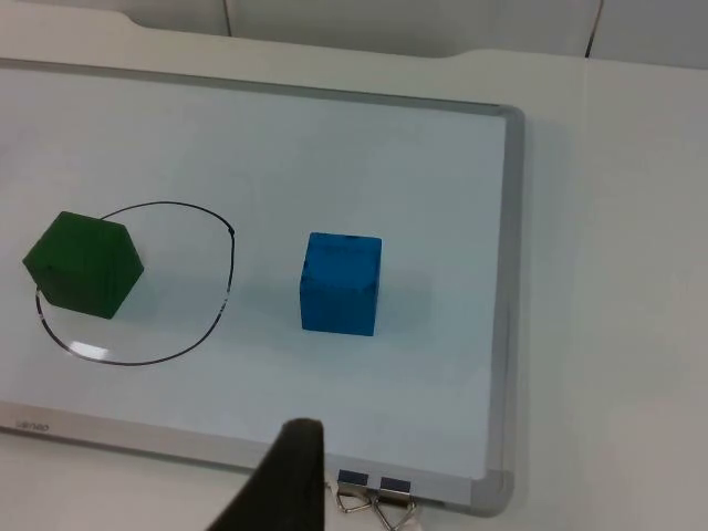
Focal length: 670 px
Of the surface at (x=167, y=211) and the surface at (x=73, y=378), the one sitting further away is the surface at (x=167, y=211).
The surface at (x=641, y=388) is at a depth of 44.7 cm.
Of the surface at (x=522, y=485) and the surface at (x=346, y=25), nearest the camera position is the surface at (x=522, y=485).
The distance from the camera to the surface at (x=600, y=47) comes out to 71.3 cm.
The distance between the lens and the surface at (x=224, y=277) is 50.7 cm.
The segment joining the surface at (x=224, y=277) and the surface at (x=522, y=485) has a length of 25.6 cm.
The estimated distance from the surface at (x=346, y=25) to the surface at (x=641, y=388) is 50.8 cm.
